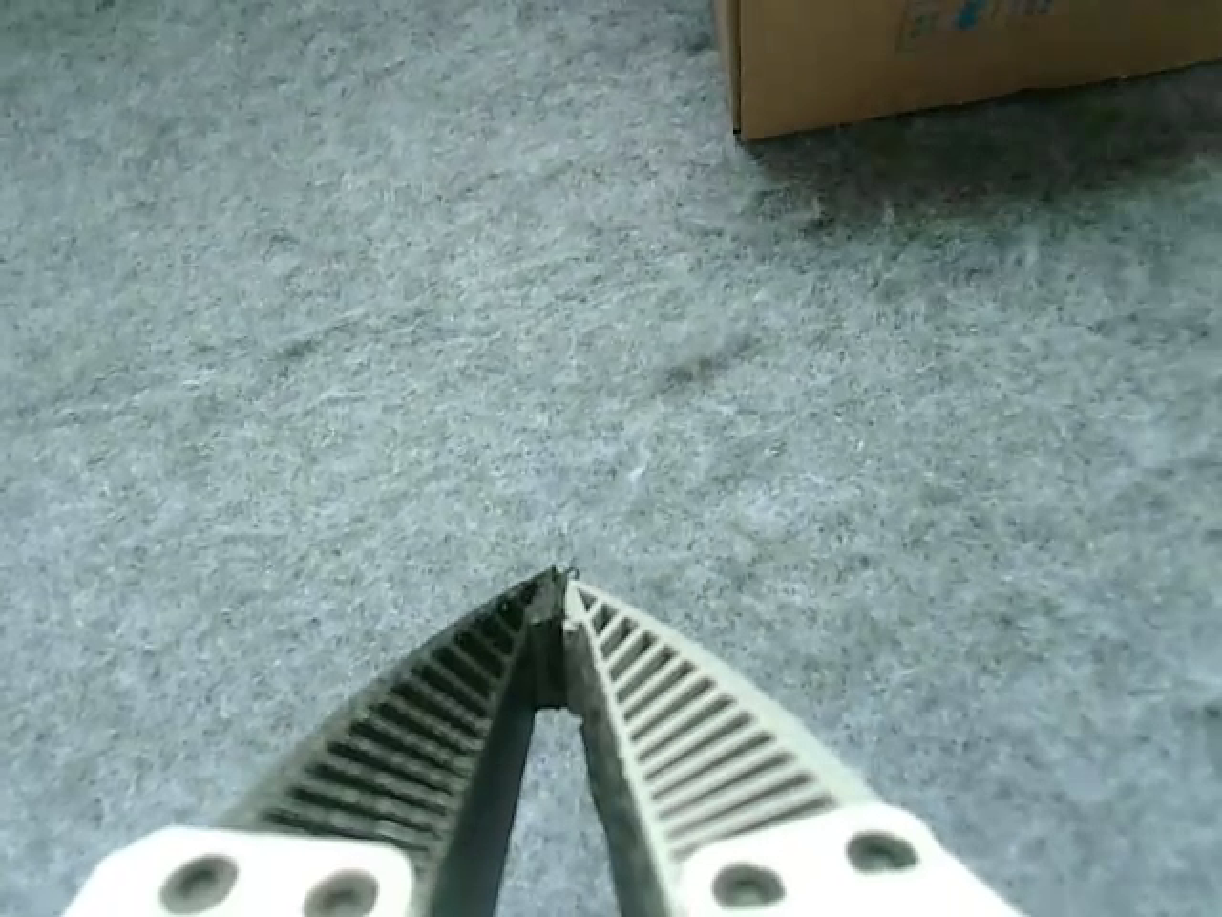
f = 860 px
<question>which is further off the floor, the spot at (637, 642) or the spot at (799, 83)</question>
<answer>The spot at (637, 642)</answer>
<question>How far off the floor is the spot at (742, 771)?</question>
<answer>About 7.3 cm</answer>
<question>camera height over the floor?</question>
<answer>About 16.8 cm</answer>
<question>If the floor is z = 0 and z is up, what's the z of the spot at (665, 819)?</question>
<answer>About 7.8 cm</answer>
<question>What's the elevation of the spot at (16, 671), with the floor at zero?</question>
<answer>About 0.0 cm</answer>
